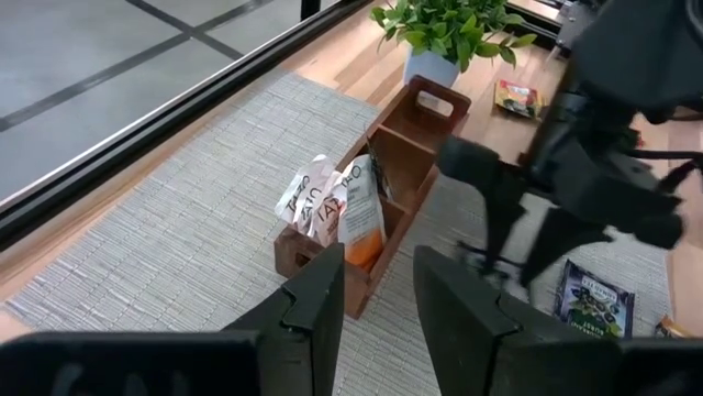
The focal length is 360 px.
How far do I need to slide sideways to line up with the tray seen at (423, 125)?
Right: 7 centimetres
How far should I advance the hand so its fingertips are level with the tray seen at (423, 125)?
33 centimetres
